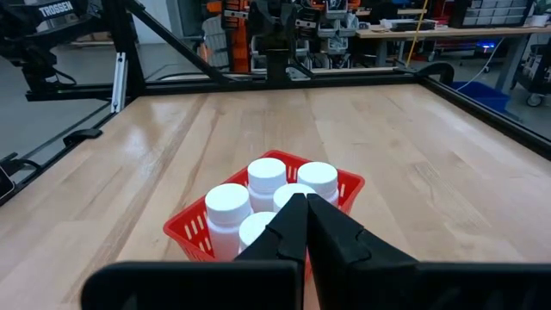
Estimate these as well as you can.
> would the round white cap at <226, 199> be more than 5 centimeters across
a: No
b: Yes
a
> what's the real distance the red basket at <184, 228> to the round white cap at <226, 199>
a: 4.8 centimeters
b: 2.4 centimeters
a
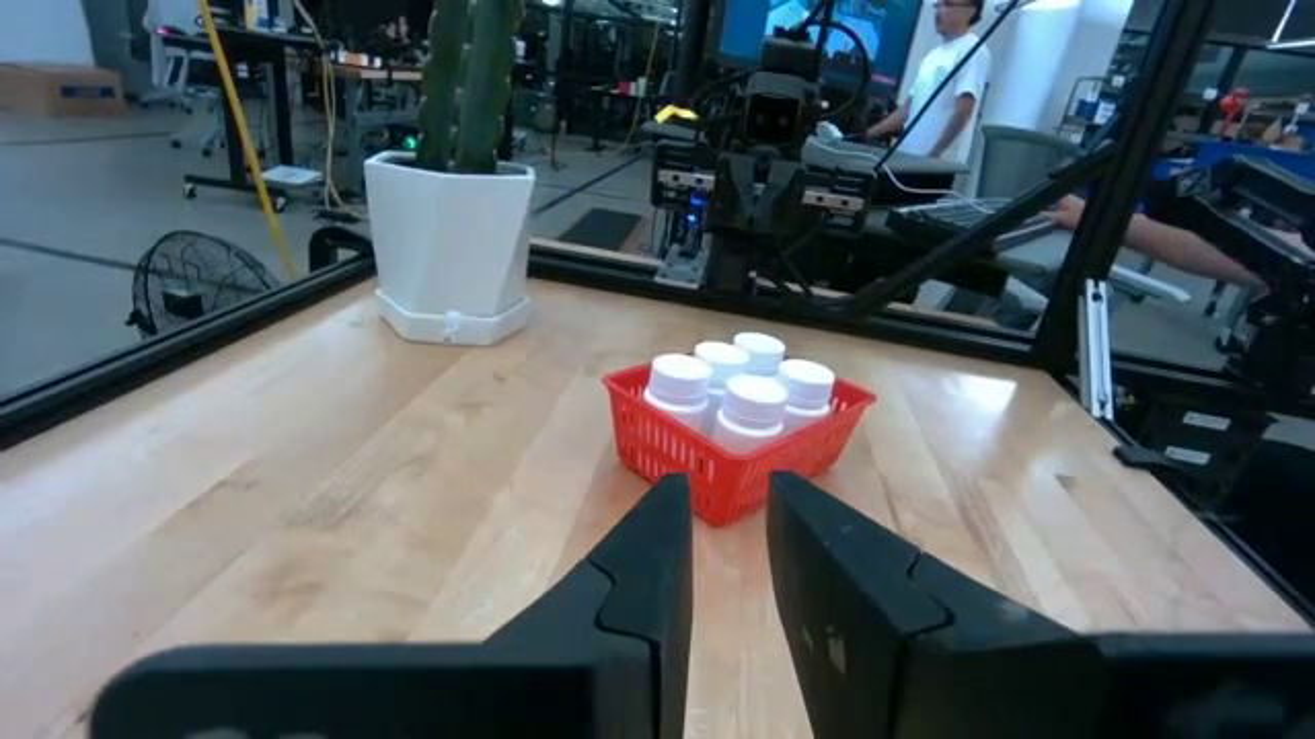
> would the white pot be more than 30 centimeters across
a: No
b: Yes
a
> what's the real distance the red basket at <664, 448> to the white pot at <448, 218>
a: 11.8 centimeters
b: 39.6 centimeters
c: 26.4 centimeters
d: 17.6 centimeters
c
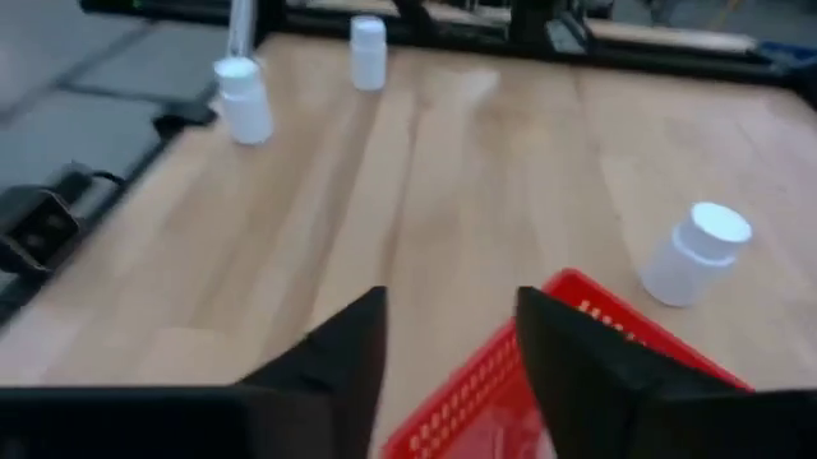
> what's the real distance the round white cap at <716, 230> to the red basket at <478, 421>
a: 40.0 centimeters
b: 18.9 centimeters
b
